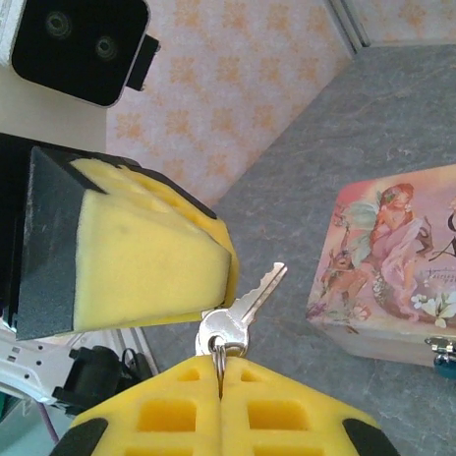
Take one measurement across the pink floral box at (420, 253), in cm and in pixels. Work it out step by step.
Physical size: about 19.0 cm
Edge pixels: (420, 171), (420, 364)
Size in the image = 364 - 171 = 193 px
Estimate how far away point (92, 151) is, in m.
0.15
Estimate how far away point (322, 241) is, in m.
0.54
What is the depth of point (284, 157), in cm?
72.8
